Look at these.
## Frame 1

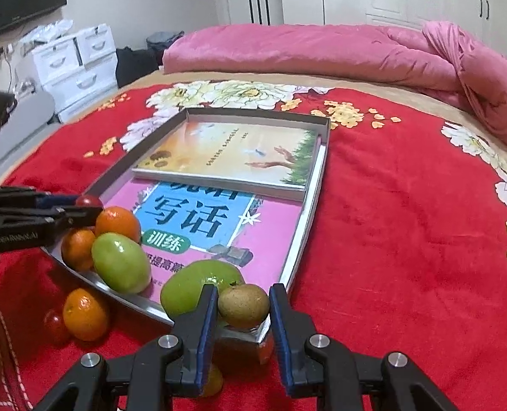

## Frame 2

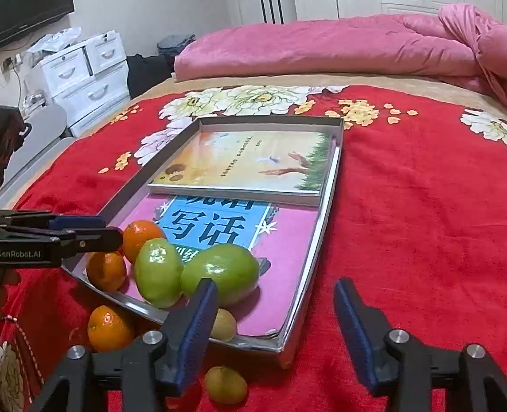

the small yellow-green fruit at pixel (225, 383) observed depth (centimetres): 13.4
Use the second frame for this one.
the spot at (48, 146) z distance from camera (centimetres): 103.8
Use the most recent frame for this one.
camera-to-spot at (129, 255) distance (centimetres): 21.3
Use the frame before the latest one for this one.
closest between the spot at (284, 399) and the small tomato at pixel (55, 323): spot at (284, 399)
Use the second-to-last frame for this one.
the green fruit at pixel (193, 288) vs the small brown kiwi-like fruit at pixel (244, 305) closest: small brown kiwi-like fruit
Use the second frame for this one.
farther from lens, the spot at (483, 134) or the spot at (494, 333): spot at (483, 134)
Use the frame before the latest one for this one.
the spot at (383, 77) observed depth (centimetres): 56.1
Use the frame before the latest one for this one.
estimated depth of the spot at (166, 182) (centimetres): 28.4
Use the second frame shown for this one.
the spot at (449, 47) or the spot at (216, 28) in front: spot at (449, 47)
